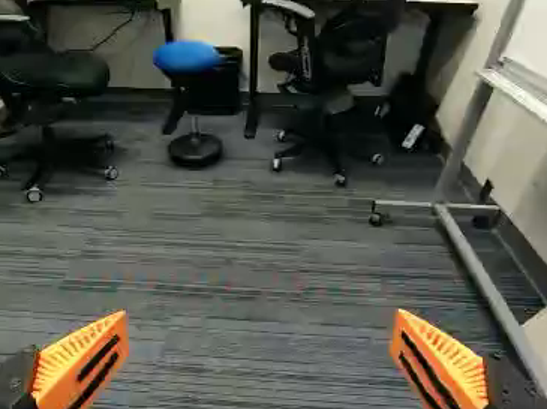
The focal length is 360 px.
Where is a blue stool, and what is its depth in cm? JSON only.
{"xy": [185, 60], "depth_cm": 166.2}
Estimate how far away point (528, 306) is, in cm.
128.7
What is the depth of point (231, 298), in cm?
131.0
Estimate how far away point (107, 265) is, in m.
1.427
